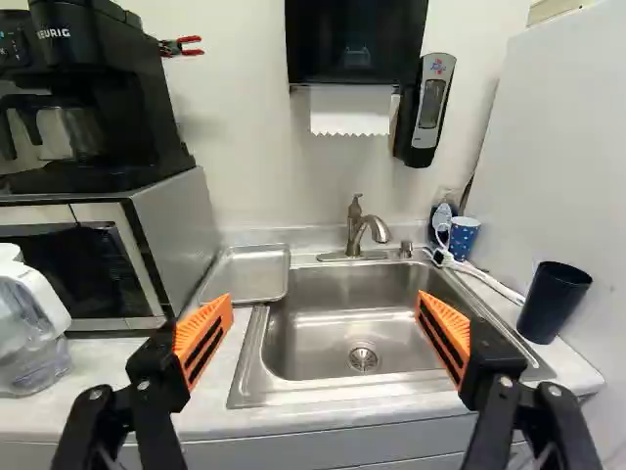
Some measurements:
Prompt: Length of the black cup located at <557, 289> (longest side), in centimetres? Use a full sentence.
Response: The span of the black cup located at <557, 289> along its longest direction is 18.1 centimetres.

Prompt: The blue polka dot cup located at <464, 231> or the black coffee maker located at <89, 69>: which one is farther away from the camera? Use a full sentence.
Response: Of the blue polka dot cup located at <464, 231> and the black coffee maker located at <89, 69>, the one with the larger depth is the blue polka dot cup.

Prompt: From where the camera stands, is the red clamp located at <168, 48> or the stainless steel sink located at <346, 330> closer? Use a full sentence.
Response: Between the red clamp located at <168, 48> and the stainless steel sink located at <346, 330>, the lens is nearest to the red clamp.

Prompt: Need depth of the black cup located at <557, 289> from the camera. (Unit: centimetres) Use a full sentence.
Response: The estimated depth of the black cup located at <557, 289> from the camera is 44.8 centimetres.

